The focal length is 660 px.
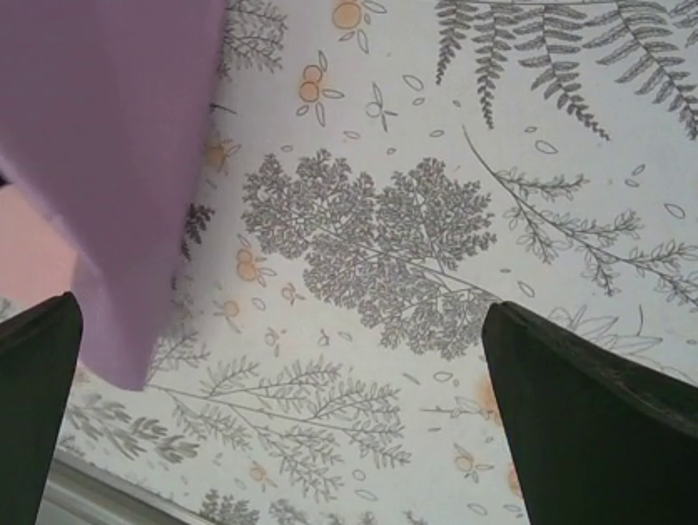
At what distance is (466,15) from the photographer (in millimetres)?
260

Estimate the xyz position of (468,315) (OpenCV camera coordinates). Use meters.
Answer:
(0.051, 0.023, 0.295)

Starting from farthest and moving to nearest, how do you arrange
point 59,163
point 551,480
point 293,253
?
point 293,253 → point 59,163 → point 551,480

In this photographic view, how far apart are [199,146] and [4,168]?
11.0 cm

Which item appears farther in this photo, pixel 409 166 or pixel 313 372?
pixel 313 372

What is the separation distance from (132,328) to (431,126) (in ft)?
0.53

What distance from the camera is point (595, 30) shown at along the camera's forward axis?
0.25 meters

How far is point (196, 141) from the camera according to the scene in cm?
30.1

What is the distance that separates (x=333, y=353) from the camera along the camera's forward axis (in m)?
0.33

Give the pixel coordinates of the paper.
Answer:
[34, 30]

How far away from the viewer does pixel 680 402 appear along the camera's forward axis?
92 mm

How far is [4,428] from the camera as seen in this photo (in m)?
0.11

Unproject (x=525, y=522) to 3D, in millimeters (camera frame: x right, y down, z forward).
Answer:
(79, 118, 313)

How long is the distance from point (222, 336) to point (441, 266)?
12.7cm

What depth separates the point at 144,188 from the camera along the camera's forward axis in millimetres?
273

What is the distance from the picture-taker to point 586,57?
24.9 cm

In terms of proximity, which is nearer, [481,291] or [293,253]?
[481,291]

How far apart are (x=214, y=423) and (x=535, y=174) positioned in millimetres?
219
